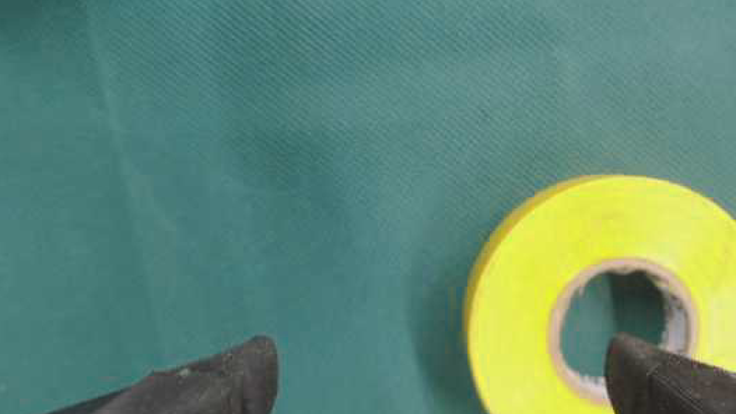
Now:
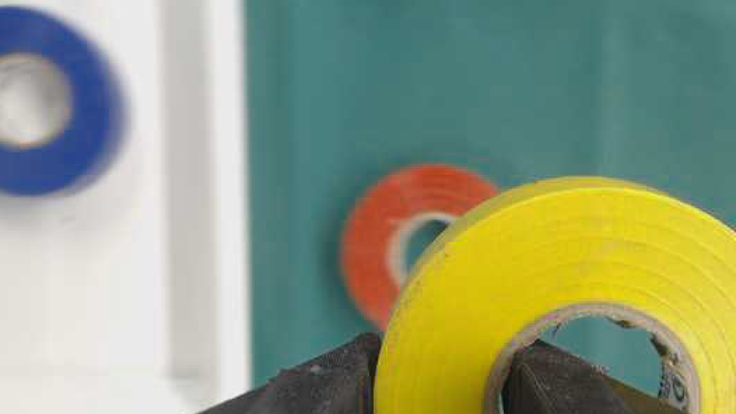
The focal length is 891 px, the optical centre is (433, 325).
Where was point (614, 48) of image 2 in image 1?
[140, 199]
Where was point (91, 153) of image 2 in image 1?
out of view
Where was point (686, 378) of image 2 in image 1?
moved
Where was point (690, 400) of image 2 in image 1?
moved
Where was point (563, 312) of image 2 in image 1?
moved
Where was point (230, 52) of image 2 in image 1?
out of view
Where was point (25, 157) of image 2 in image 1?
out of view
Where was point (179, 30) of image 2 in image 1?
out of view
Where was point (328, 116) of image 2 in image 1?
out of view
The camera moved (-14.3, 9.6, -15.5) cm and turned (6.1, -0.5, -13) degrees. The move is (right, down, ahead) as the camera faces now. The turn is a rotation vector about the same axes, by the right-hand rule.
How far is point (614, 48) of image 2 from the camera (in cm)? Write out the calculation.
In image 1: (140, 199)
Lens distortion: small
With the camera's turn undone = (140, 199) rotated by (-6.1, 0.5, 13) degrees = (177, 233)
Parallax in x = 177 − 614 = -437 px
Pixels from centre = 177 − 433 = -256 px
Depth = (focal length × move right − pixels from centre × move ahead) / parallax = (891 × (-14.3) − (-256) × (-15.5)) / (-437) = (-12741.3 − 3968) / (-437) = -16709.3 / (-437) = 38.2 cm
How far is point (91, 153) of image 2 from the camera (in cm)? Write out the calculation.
In image 1: out of view, so can't triangulate
Depth ≈ 35.8 cm
